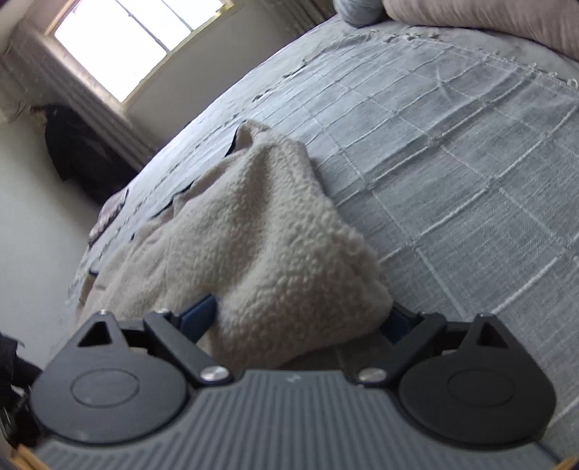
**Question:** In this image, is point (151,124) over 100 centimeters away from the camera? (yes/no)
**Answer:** yes

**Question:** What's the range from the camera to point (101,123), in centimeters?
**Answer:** approximately 171.5 centimeters

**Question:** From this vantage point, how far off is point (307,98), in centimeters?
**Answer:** approximately 41.8 centimeters

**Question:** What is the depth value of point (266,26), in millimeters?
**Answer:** approximately 1707 millimeters

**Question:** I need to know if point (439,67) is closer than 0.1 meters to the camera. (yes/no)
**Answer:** no

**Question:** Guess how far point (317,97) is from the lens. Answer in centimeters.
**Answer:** approximately 39.6 centimeters

